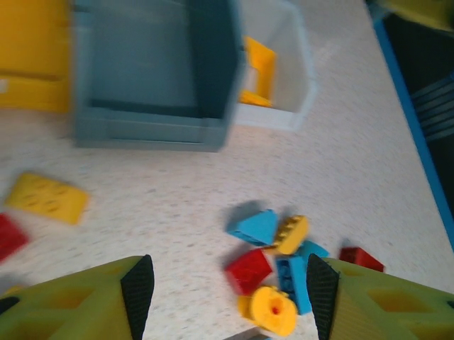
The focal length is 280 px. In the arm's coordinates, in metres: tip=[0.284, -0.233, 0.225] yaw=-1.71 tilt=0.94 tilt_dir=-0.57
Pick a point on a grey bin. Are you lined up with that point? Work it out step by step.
Grey bin: at (148, 134)
Spot straight below the gripper: (125, 269)
Offset right in the image ≈ -0.002 m
Offset up in the image ≈ 0.125 m
Image right, in the arm's axes = (cos(yaw), sin(yaw)) = (cos(-1.71), sin(-1.71)) = (-0.139, -0.990)
Image up, in the arm's axes = (-sin(yaw), cos(yaw)) = (0.990, -0.139)
Move = offset right × image right + offset up × image up = -0.002 × (-0.139, -0.990) + 0.125 × (0.990, -0.139) = (0.124, -0.015) m
Goal = tip + move = (0.284, -0.233) + (0.124, -0.015) = (0.408, -0.248) m
Distance to move = √(0.124² + (-0.015)²) = 0.125 m
Lined up (within 0.02 m)? 0.125 ≥ 0.02, so no
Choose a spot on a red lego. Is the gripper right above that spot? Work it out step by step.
Red lego: at (248, 270)
Spot straight below the gripper: (125, 269)
Offset right in the image ≈ 0.128 m
Offset up in the image ≈ 0.000 m
Image right, in the arm's axes = (cos(yaw), sin(yaw)) = (cos(-1.71), sin(-1.71)) = (-0.139, -0.990)
Image up, in the arm's axes = (-sin(yaw), cos(yaw)) = (0.990, -0.139)
Move = offset right × image right + offset up × image up = 0.128 × (-0.139, -0.990) + 0.000 × (0.990, -0.139) = (-0.018, -0.127) m
Goal = tip + move = (0.284, -0.233) + (-0.018, -0.127) = (0.266, -0.360) m
Distance to move = √((-0.018)² + (-0.127)²) = 0.128 m
Lined up (within 0.02 m)? 0.128 ≥ 0.02, so no
